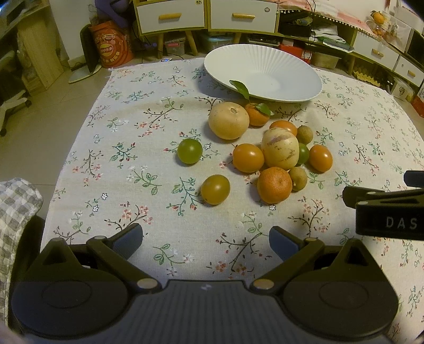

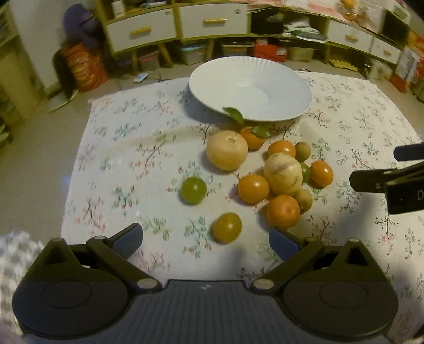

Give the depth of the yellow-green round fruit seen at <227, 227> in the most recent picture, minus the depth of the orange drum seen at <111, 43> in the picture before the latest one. -71.1 centimetres
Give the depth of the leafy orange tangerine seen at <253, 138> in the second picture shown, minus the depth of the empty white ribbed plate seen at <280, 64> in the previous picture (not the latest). -7.6 centimetres
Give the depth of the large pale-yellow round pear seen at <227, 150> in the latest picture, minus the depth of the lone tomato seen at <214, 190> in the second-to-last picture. 3.8 centimetres
